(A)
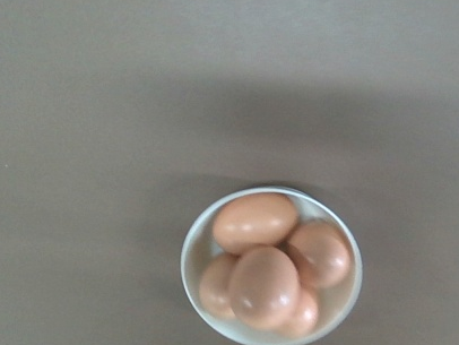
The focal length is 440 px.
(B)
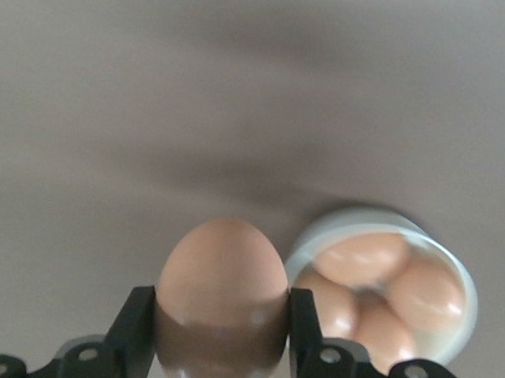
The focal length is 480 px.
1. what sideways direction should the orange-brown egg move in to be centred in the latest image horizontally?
left
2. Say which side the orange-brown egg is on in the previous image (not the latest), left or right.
right
